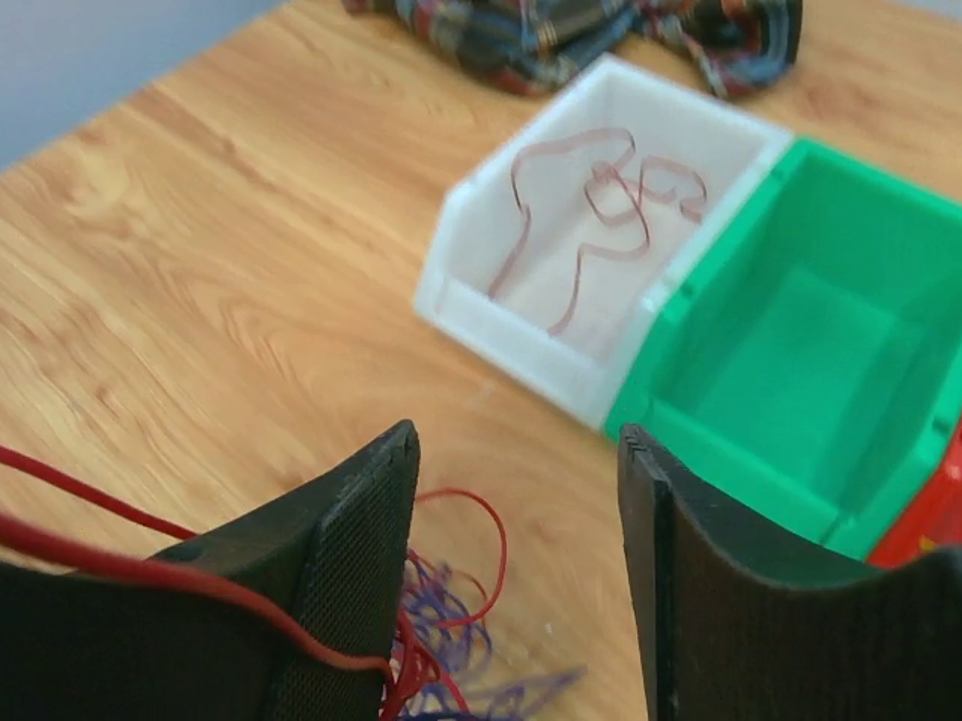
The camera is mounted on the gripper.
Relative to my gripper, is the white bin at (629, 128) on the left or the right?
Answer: Right!
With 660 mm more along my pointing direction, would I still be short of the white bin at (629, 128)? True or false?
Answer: False
